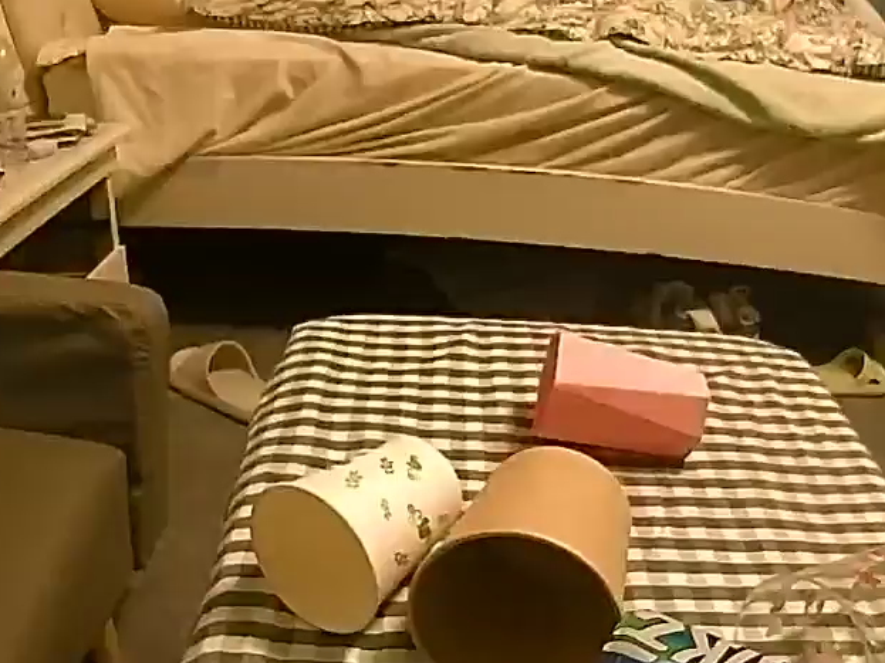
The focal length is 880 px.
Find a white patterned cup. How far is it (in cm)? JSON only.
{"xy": [357, 530], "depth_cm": 35.3}
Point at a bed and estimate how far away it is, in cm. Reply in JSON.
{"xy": [530, 95], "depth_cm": 139.8}
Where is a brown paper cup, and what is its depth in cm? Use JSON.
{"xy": [522, 575], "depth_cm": 38.5}
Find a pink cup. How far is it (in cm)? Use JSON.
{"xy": [622, 395], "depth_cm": 47.9}
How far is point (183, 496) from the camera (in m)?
1.296
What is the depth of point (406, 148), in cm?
146.9
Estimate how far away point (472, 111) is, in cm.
142.4
